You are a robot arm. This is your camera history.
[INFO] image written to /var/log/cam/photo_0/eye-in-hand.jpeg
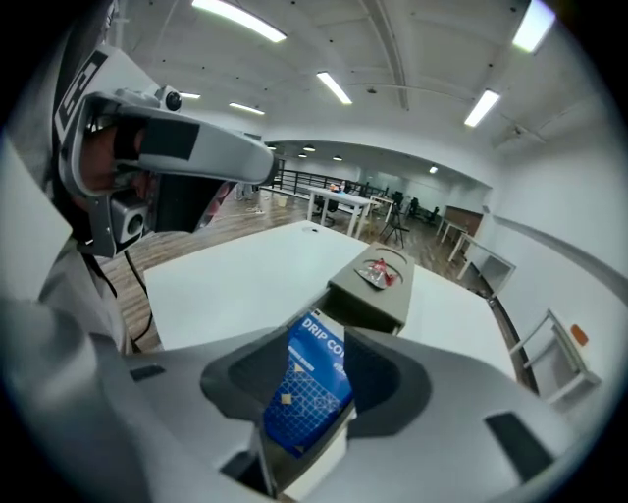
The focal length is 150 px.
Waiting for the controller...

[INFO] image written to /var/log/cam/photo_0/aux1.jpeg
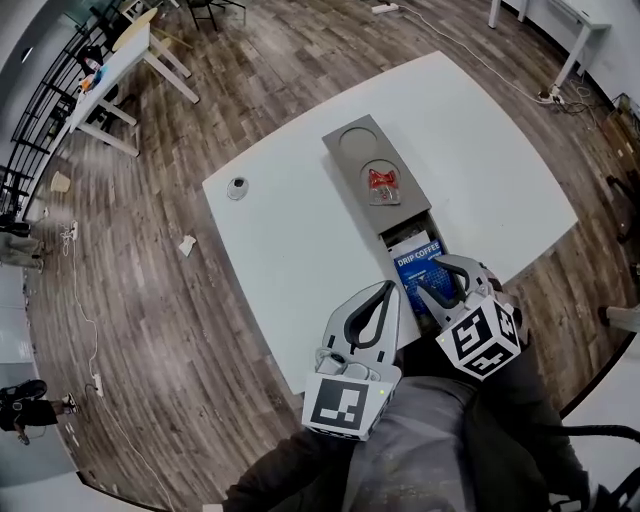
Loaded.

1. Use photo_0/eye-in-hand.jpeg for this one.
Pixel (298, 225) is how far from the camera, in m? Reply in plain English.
Looking through the camera, pixel (298, 225) is about 0.57 meters away.
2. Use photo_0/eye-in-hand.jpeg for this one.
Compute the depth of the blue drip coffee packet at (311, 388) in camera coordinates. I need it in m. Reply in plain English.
The distance between the lens and the blue drip coffee packet at (311, 388) is 0.11 meters.
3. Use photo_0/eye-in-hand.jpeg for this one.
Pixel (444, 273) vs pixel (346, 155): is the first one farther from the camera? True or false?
False
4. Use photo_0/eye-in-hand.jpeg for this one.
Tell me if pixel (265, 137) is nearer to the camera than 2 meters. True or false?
False
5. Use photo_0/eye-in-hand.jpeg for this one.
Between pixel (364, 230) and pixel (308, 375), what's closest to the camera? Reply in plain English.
Of pixel (364, 230) and pixel (308, 375), the camera is closer to pixel (308, 375).
